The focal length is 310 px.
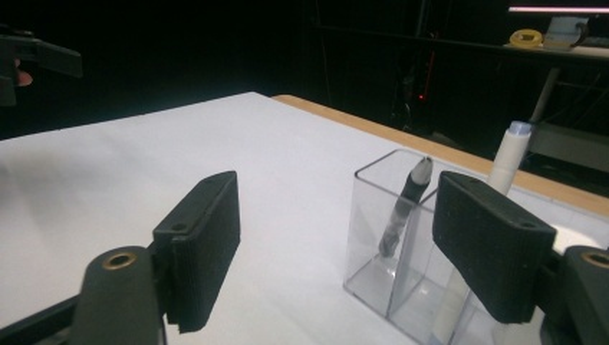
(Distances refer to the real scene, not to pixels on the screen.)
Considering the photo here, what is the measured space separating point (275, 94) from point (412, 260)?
1436 millimetres

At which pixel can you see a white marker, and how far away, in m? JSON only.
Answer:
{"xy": [507, 154], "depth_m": 0.179}

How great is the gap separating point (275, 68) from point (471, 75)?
3.707ft

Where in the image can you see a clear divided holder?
(374, 252)

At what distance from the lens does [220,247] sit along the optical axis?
0.080m

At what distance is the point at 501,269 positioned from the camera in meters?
0.070

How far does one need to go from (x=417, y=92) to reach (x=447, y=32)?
1.297 ft

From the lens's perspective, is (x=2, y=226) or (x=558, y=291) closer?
(x=558, y=291)

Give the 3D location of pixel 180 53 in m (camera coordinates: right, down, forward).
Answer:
(-0.464, -0.440, 1.155)

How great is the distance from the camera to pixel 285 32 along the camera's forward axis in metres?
1.453

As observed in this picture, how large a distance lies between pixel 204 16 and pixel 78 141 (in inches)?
35.21

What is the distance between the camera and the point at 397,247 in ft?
0.627

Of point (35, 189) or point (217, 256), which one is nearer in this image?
point (217, 256)

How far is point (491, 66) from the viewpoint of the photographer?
5.378 feet

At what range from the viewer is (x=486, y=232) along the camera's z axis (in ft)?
0.248

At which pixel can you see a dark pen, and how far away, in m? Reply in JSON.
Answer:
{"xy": [401, 209], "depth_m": 0.179}

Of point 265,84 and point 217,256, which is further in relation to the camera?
point 265,84

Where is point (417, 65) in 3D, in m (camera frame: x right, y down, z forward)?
(0.735, -0.700, 2.039)

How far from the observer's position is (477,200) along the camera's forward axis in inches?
3.14

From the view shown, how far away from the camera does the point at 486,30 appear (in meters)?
1.701
